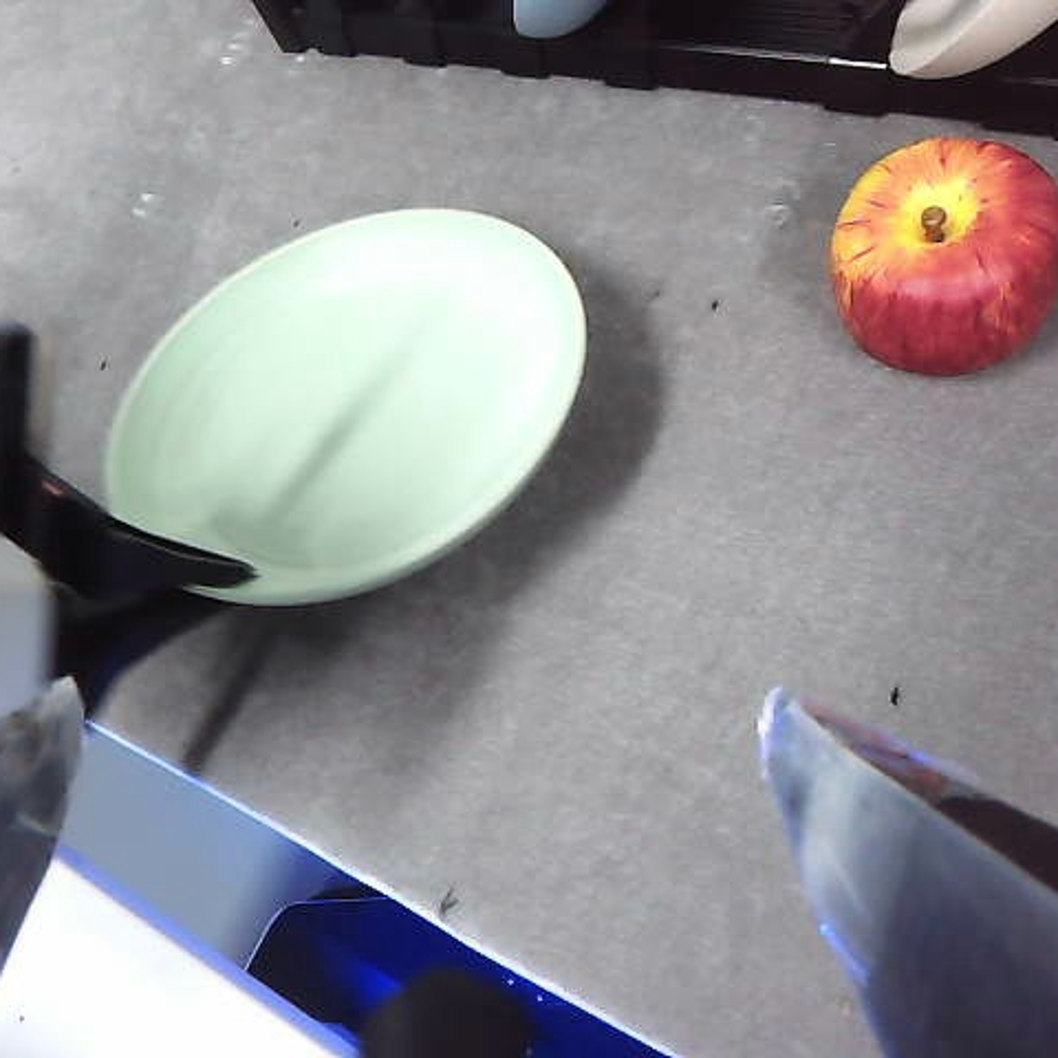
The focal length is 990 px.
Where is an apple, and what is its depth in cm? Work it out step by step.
Position in the image: (946, 252)
Edge pixels: (947, 137), (947, 375)
Apparent size = 375 - 137 = 238 px
Physical size ~ 7.5 cm
Depth = focal length * physical size / apparent size = 990 * 7.5 / 238 = 31.2 cm
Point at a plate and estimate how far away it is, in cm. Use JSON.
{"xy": [358, 397], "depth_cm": 44.3}
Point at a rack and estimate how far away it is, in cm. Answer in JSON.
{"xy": [765, 67], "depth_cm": 41.5}
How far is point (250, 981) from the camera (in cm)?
36.3
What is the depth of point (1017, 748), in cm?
30.1
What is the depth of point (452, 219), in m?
0.43
